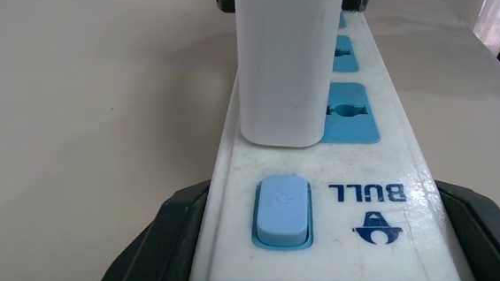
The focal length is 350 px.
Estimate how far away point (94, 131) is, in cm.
13.9
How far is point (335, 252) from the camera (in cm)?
7.3
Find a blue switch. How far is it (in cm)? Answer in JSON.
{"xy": [284, 212], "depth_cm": 7.5}
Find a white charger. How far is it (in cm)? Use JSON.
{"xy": [288, 49], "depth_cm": 7.6}
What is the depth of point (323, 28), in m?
0.071
